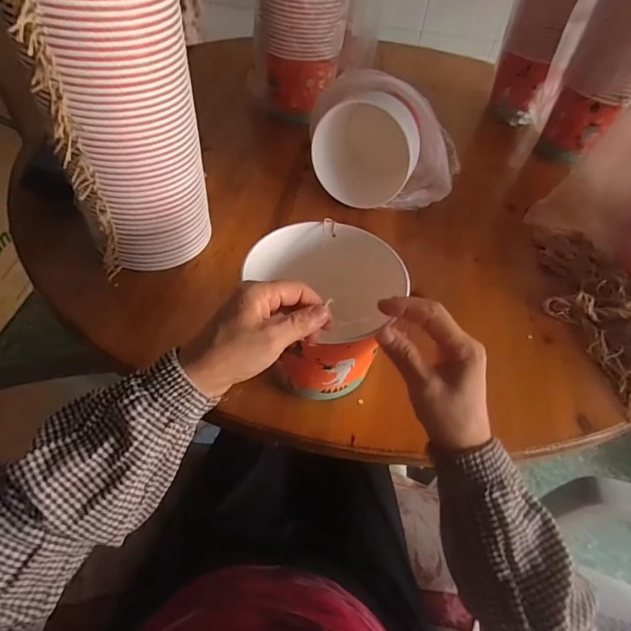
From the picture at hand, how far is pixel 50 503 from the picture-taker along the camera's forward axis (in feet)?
0.81

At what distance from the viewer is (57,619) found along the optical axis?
0.51m

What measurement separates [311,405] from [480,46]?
1.38 metres

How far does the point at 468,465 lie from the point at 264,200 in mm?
562

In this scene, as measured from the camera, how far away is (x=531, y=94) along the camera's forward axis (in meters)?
0.92

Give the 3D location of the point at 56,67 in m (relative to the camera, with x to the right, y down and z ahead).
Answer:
(-0.239, -0.229, 0.377)

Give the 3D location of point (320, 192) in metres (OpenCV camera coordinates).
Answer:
(0.010, -0.223, 0.737)

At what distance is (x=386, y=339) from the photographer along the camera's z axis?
311mm

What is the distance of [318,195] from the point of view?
733 mm

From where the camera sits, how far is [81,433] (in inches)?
10.55

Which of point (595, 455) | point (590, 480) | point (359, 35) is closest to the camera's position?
point (590, 480)

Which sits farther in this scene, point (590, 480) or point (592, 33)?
point (592, 33)

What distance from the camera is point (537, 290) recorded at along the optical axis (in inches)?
23.64

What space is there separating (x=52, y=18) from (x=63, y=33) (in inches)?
0.57

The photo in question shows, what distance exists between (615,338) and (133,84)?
66.0 centimetres

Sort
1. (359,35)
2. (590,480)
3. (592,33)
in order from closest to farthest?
(590,480) < (592,33) < (359,35)

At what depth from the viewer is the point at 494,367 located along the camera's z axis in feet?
1.70

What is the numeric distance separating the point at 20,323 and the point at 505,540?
163.1 cm

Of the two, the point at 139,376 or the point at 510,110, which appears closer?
the point at 139,376

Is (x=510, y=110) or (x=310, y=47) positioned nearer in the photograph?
(x=310, y=47)

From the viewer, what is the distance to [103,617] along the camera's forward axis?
49.9cm

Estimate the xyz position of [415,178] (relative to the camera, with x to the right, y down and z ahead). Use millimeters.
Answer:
(169, -232, 692)

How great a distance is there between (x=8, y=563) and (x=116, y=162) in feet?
1.31
